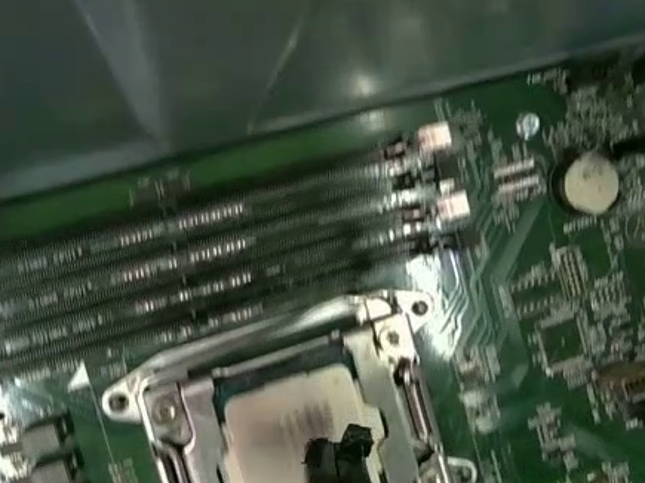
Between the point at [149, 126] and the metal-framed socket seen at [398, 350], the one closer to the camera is the point at [149, 126].
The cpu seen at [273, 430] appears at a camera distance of 17.0 cm.
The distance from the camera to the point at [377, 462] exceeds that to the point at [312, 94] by 4.0 cm.
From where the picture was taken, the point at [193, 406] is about 16.7 cm away.
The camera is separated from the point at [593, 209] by 19.4 cm.
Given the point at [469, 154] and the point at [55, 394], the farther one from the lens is the point at [469, 154].
